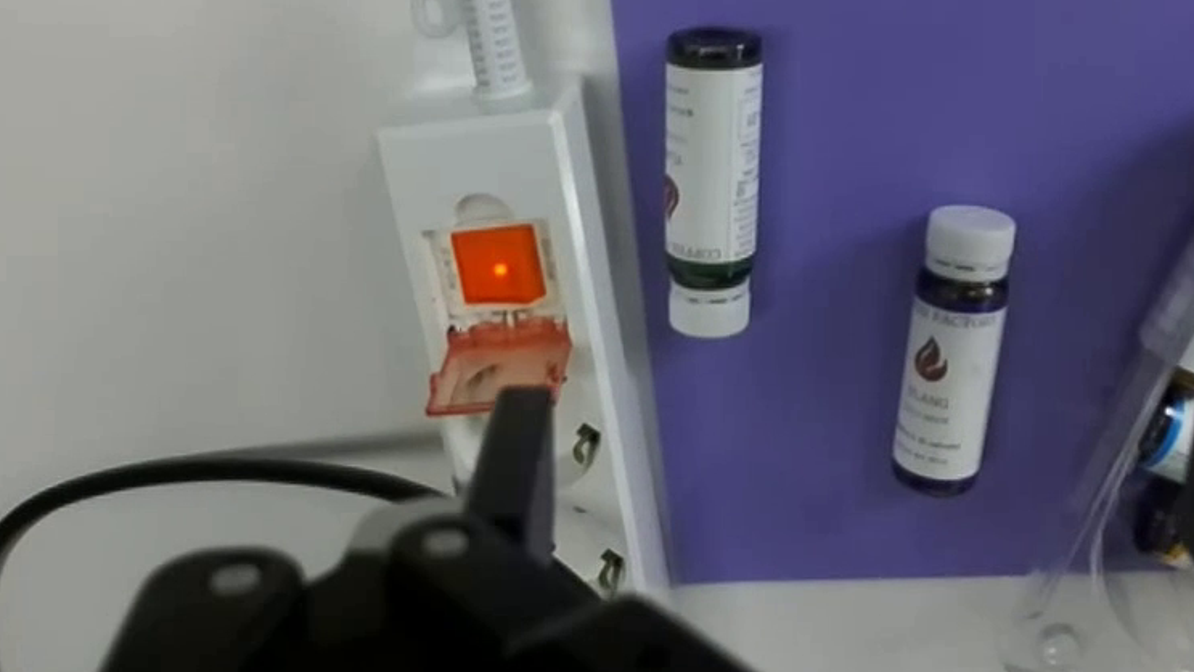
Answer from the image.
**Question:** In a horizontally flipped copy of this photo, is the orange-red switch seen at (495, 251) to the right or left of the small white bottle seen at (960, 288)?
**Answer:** right

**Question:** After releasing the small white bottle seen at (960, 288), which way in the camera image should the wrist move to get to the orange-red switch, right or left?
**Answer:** left

